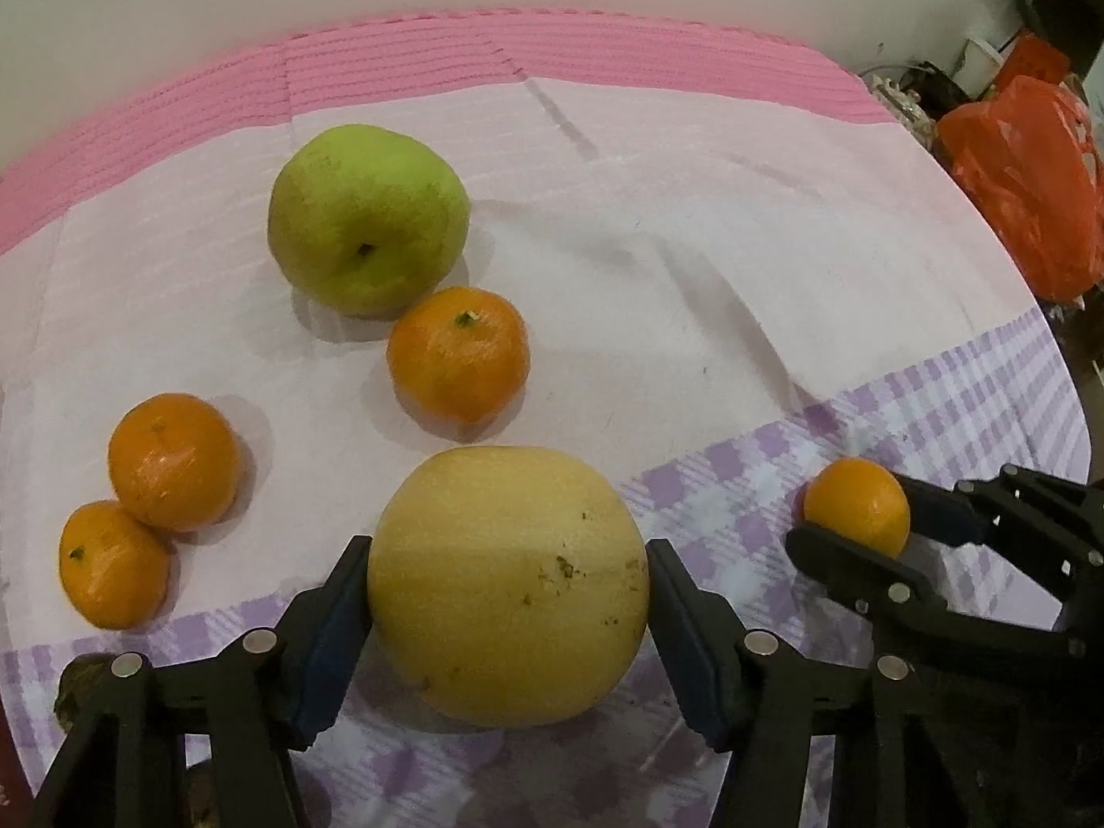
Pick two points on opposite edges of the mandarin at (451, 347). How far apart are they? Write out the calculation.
Physical size ≈ 3.8 cm
Edges: (416, 306), (505, 410)
Size in the image = √((505 − 416)² + (410 − 306)²) = 137 px
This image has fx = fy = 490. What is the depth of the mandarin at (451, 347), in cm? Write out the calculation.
Depth = focal length × physical size ÷ size in the image = 490 × 3.8 ÷ 137 = 13.6 cm
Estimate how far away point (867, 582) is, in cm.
10.3
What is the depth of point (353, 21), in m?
0.281
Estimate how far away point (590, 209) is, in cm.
20.0
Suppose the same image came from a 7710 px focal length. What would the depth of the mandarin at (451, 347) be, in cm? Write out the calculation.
Depth = focal length × physical size ÷ size in the image = 7710 × 3.8 ÷ 137 = 213.9 cm
